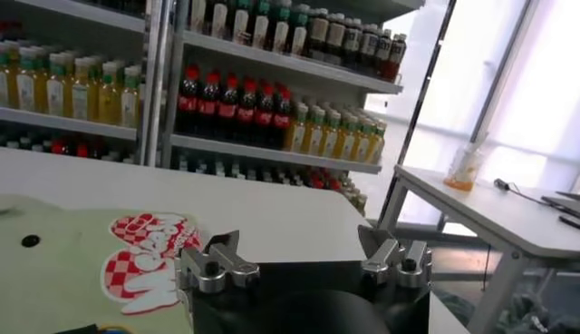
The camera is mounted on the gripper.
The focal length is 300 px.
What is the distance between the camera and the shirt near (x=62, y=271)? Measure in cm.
roughly 29.7 cm
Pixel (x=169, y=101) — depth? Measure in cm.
roughly 103.1 cm
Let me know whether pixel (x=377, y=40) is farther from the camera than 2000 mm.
no
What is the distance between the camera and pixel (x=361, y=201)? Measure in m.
roughly 1.355 m
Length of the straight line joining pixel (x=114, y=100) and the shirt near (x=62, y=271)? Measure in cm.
roughly 88.3 cm
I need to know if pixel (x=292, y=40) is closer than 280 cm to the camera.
yes
